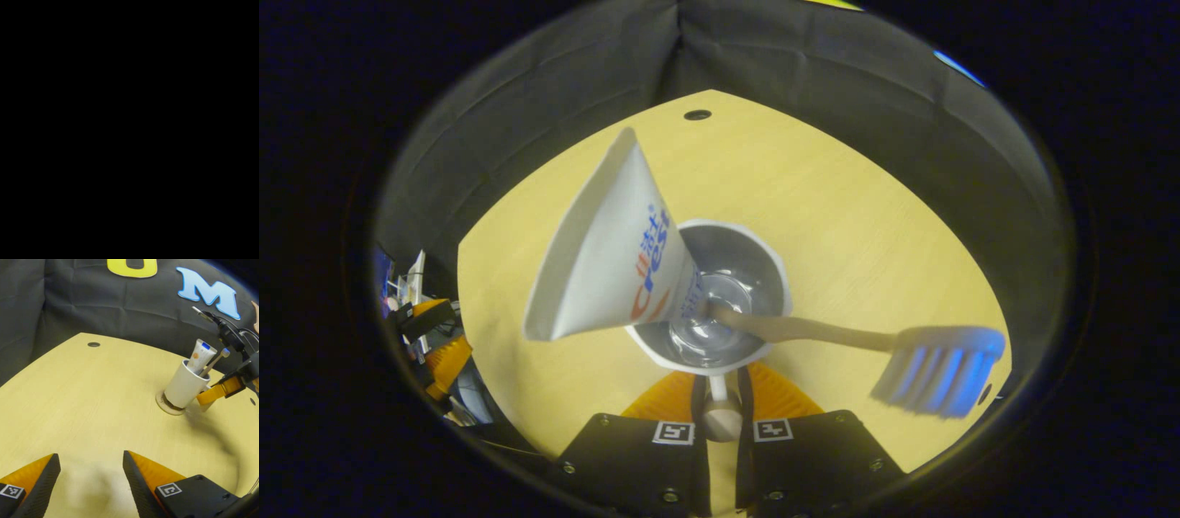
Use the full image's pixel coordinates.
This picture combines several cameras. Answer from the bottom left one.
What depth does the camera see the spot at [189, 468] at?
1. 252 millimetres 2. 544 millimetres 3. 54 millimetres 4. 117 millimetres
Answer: 1
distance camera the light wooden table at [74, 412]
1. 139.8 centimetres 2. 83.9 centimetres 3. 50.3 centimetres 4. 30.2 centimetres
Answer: 4
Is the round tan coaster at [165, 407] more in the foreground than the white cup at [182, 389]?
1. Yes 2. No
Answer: 2
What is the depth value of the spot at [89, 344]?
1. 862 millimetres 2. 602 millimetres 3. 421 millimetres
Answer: 2
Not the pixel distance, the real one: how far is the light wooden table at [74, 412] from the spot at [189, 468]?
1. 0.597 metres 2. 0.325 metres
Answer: 2
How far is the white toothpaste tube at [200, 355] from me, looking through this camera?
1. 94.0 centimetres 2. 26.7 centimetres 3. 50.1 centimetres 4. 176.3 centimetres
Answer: 2
